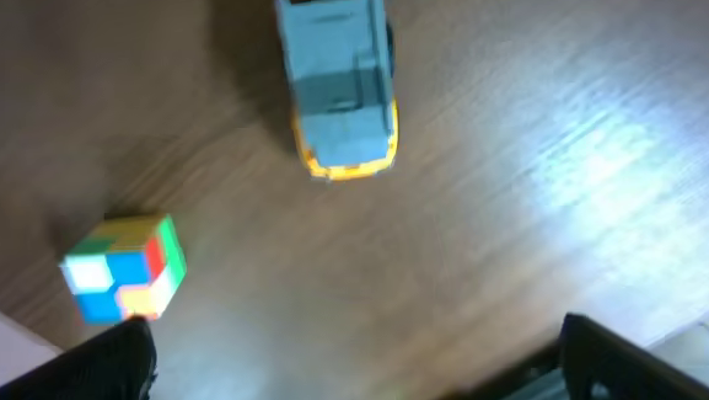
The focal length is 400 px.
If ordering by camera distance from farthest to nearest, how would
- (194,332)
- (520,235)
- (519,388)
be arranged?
(519,388) → (194,332) → (520,235)

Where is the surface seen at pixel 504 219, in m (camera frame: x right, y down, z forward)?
(0.113, 0.015, 0.303)

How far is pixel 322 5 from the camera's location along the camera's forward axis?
0.177 m

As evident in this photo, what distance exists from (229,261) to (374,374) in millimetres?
171

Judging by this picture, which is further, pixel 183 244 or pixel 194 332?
pixel 194 332

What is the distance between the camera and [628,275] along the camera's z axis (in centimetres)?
33.4

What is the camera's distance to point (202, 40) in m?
0.236

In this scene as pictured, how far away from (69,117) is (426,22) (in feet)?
0.770

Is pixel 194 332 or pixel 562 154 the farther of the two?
pixel 194 332

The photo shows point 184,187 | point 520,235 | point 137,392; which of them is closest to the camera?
point 137,392

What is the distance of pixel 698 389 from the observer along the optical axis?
0.209 feet

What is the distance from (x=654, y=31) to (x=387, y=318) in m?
0.275

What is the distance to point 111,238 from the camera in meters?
0.258

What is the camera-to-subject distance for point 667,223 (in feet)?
1.032

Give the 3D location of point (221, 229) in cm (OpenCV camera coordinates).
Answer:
(-9.8, 2.2, 29.2)

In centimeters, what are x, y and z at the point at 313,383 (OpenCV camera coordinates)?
(-3.7, 16.7, 36.6)

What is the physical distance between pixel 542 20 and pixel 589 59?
42 millimetres

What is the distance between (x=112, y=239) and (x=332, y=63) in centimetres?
18.6

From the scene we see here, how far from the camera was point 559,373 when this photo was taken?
0.362 metres

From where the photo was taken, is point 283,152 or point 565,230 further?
point 565,230

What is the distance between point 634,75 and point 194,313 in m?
0.365

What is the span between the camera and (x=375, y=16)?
0.178 m

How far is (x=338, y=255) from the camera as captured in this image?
0.308m
